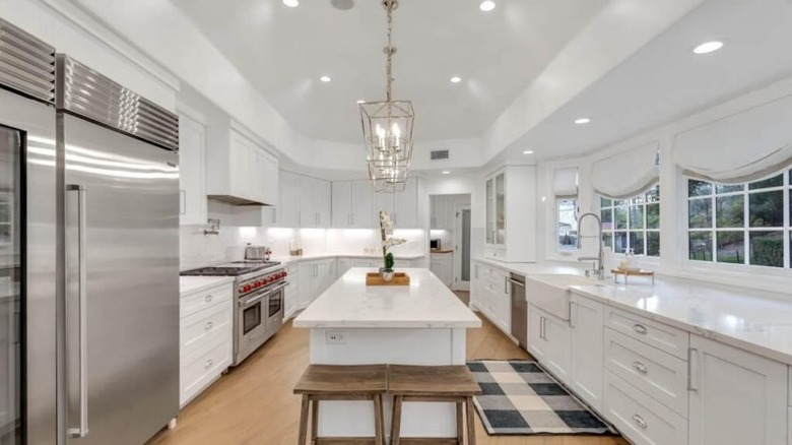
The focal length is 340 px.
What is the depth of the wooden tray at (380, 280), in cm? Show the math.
Edge pixels: (365, 279), (409, 278)
Physical size: about 37.8 cm
Apparent size = sqrt((409 - 365)^2 + (279 - 278)^2) = 44 px
Depth = focal length * physical size / apparent size = 340 * 37.8 / 44 = 292.1 cm
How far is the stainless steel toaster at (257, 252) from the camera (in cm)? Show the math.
Edge pixels: (244, 250), (271, 253)
Physical size: about 37.1 cm
Apparent size = sqrt((271 - 244)^2 + (253 - 250)^2) = 27 px
Depth = focal length * physical size / apparent size = 340 * 37.1 / 27 = 467.2 cm
